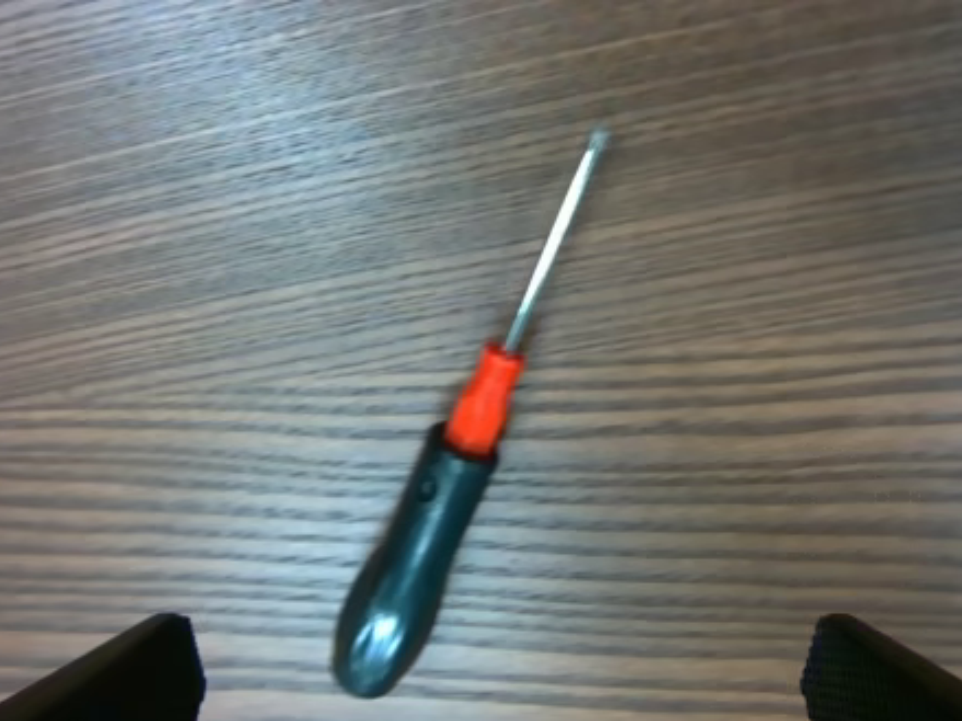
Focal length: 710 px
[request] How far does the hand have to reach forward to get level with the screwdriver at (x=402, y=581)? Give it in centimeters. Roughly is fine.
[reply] 6
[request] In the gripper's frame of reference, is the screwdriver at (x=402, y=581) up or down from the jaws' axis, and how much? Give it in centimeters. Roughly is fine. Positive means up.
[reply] -4
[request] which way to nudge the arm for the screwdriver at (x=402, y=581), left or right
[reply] left
